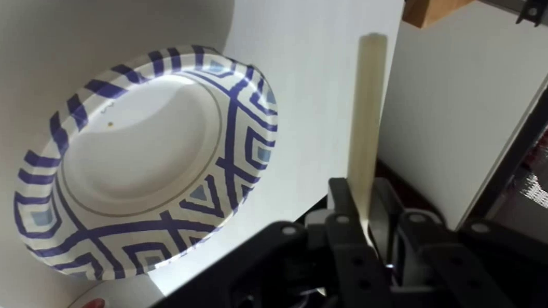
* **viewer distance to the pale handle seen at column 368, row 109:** 5.6 inches
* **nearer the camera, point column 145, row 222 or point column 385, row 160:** point column 145, row 222
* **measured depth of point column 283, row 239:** 4.5 inches
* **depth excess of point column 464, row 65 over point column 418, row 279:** 24.3 inches
